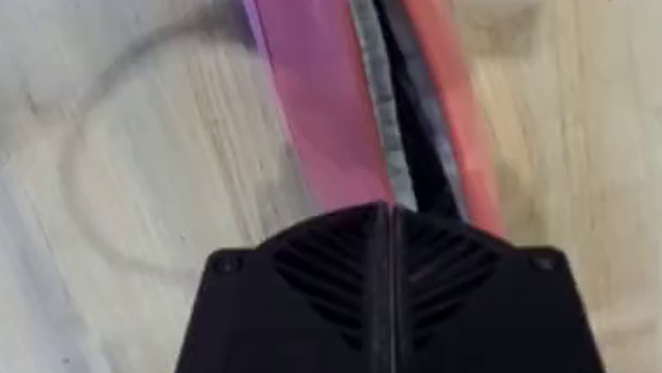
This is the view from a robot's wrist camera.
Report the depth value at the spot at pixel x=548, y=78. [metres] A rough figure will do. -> Close to 0.33 metres.
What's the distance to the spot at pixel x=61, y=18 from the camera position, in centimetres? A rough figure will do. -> Somewhere near 30 centimetres.
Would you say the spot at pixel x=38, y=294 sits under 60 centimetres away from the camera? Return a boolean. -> True
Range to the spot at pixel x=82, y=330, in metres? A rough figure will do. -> Roughly 0.35 metres.
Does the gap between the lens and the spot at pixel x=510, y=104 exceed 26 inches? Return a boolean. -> False
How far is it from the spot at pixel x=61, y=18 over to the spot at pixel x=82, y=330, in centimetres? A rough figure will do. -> Around 16 centimetres, point to point.
